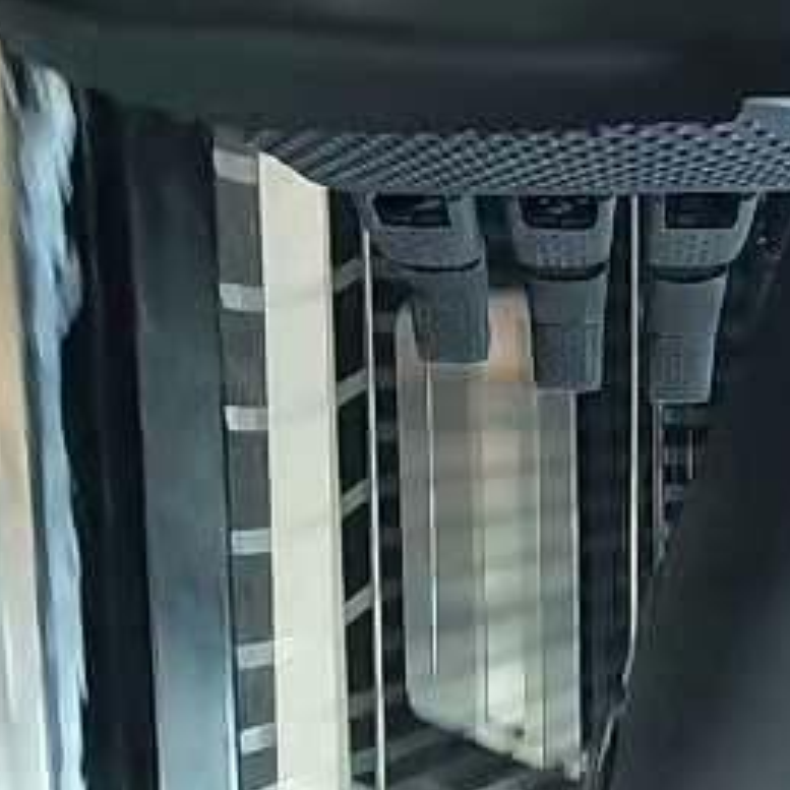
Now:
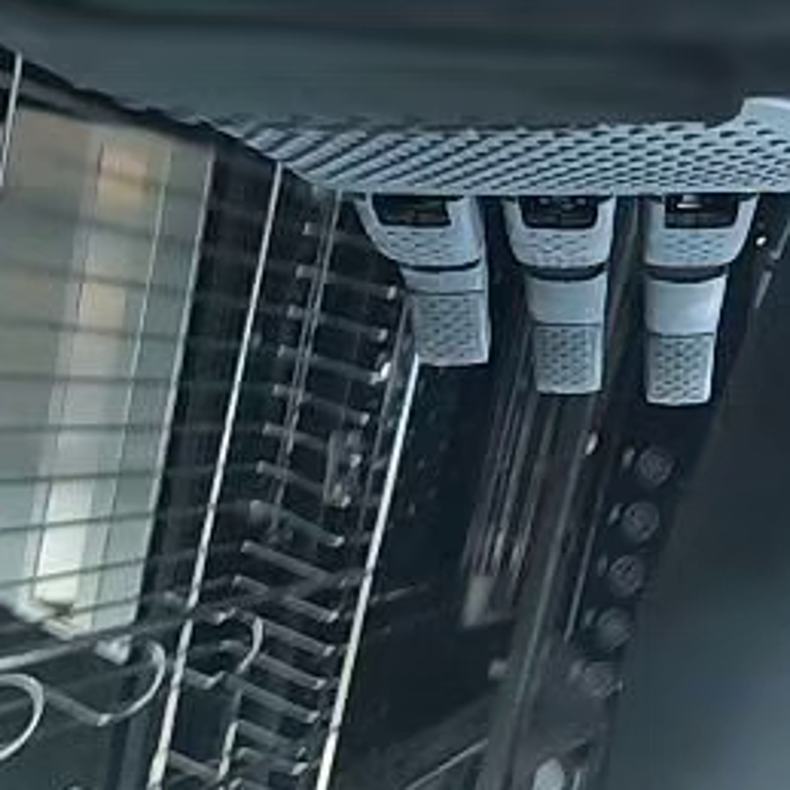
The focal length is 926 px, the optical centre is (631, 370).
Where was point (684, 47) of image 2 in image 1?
on the gripper
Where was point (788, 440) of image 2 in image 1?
on the gripper
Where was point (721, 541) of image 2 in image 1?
on the gripper
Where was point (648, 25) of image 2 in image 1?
on the gripper
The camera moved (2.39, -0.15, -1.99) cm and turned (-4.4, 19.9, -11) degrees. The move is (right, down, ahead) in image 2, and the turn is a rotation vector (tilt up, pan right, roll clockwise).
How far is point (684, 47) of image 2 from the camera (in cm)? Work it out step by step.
Match in image 1: it moves with the camera, so can't triangulate
Depth by eye: about 6.0 cm
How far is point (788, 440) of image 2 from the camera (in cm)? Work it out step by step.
Match in image 1: it moves with the camera, so can't triangulate
Depth by eye: about 7.0 cm
